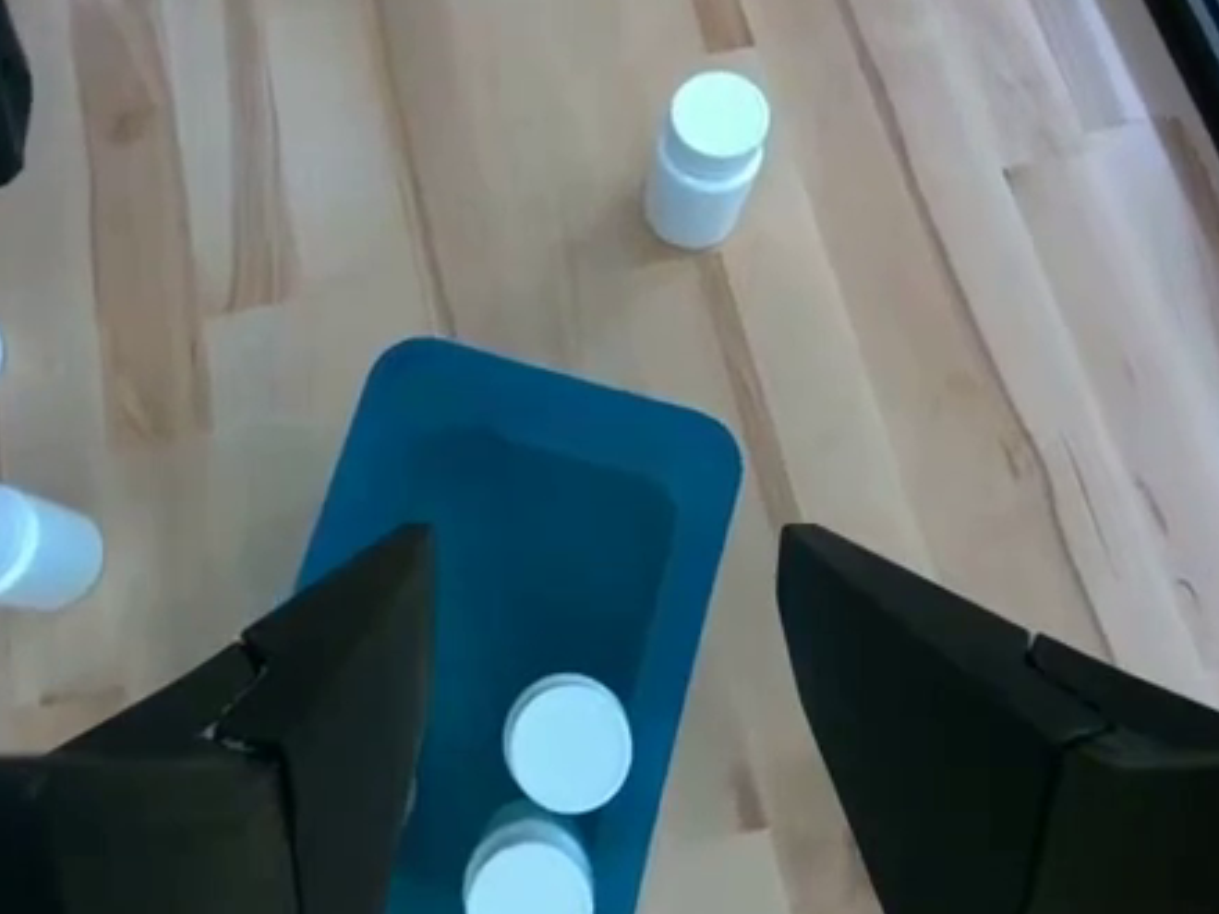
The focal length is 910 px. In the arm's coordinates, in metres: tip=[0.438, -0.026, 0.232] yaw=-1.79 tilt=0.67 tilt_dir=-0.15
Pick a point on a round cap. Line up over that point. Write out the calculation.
Round cap: pixel (566, 738)
Where the gripper would land: (606, 669)
Offset right in the picture ≈ -0.012 m
Offset up in the picture ≈ -0.022 m
Picture right, in the arm's axes = (cos(yaw), sin(yaw)) = (cos(-1.79), sin(-1.79)) = (-0.217, -0.976)
Picture up, in the arm's axes = (-sin(yaw), cos(yaw)) = (0.976, -0.217)
Move = offset right × picture right + offset up × picture up = -0.012 × (-0.217, -0.976) + (-0.022) × (0.976, -0.217) = (-0.019, 0.016) m
Goal = tip + move = (0.438, -0.026) + (-0.019, 0.016) = (0.419, -0.010) m
Length of the move = √((-0.019)² + 0.016²) = 0.025 m
Lined up before moving (within 0.02 m)? 0.025 ≥ 0.02, so no
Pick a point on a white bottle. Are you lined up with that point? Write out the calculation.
White bottle: pixel (721, 117)
Where the gripper would land: (606, 669)
Offset right in the picture ≈ 0.045 m
Offset up in the picture ≈ 0.187 m
Picture right, in the arm's axes = (cos(yaw), sin(yaw)) = (cos(-1.79), sin(-1.79)) = (-0.217, -0.976)
Picture up, in the arm's axes = (-sin(yaw), cos(yaw)) = (0.976, -0.217)
Move = offset right × picture right + offset up × picture up = 0.045 × (-0.217, -0.976) + 0.187 × (0.976, -0.217) = (0.173, -0.084) m
Goal = tip + move = (0.438, -0.026) + (0.173, -0.084) = (0.611, -0.110) m
Length of the move = √(0.173² + (-0.084)²) = 0.192 m
Lined up (within 0.02 m)? 0.192 ≥ 0.02, so no
